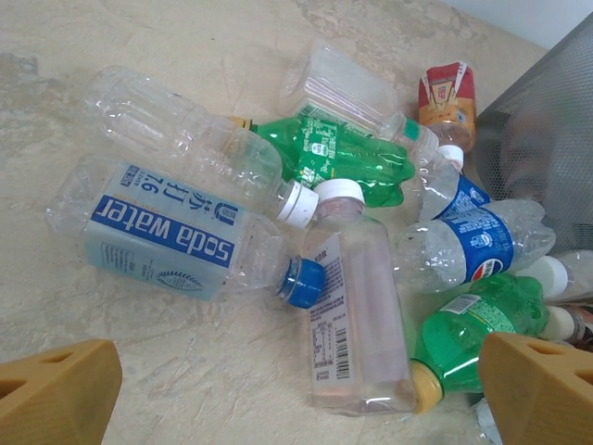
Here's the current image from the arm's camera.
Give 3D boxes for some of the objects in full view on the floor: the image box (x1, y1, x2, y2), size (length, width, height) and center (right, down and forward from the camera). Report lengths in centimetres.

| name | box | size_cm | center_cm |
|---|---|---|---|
| soda water bottle | [46, 157, 324, 308] | [15.6, 5.2, 5.7] | [-6.1, 2.0, 22.5] |

